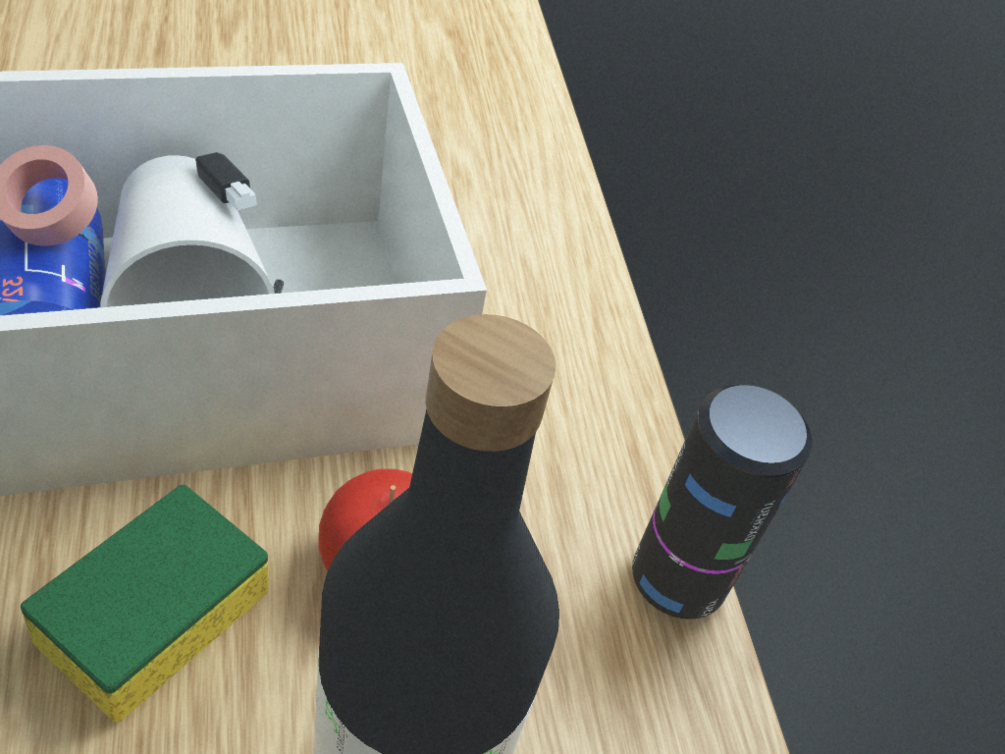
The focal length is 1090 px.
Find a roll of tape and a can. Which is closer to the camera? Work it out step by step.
Roll of tape: pixel (34, 172), depth ≈ 57.2 cm
Can: pixel (719, 499), depth ≈ 49.4 cm
Compare the depths: 49.4 < 57.2
Answer: can
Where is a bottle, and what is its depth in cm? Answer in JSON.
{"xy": [447, 569], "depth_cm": 29.9}
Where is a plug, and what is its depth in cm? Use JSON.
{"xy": [225, 181], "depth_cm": 59.8}
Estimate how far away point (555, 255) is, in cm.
75.1
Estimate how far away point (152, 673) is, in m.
0.489
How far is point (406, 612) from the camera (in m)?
0.308
